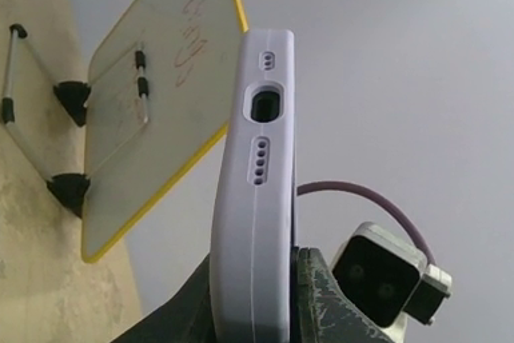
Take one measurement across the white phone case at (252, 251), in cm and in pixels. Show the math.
Physical size ≈ 1.2 cm
Edge pixels: (211, 250), (290, 252)
Size in the image = √((290 - 211)² + (252 - 250)²) = 79 px
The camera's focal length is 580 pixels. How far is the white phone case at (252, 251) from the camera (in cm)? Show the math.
Depth = focal length × physical size / size in the image = 580 × 1.2 / 79 = 8.8 cm
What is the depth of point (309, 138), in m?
0.853
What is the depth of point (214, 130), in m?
0.478
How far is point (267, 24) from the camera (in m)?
0.881
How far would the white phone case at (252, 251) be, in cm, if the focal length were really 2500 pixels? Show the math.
Depth = focal length × physical size / size in the image = 2500 × 1.2 / 79 = 38.0 cm
